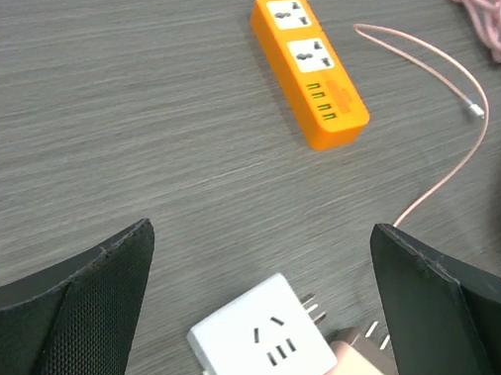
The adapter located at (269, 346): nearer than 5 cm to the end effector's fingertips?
Nope.
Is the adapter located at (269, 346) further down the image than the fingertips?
Yep.
